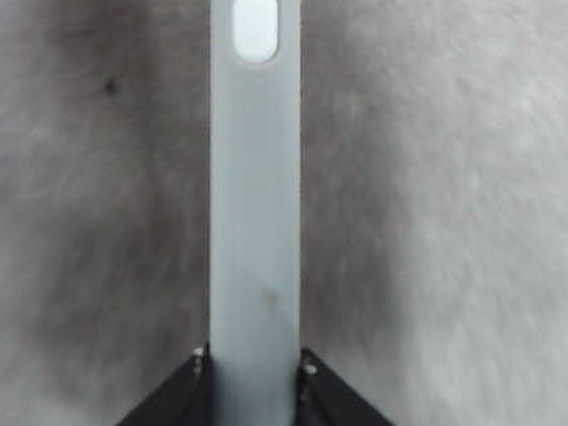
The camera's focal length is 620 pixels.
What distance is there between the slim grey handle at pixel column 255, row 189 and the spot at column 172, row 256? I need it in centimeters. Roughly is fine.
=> 5 centimeters
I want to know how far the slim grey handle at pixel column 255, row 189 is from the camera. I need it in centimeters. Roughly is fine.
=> 12 centimeters
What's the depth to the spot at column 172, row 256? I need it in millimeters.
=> 161 millimeters
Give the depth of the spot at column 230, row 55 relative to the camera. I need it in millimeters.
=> 120 millimeters
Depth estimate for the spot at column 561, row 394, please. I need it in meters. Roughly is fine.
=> 0.17 meters
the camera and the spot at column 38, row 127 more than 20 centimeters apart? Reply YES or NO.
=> NO
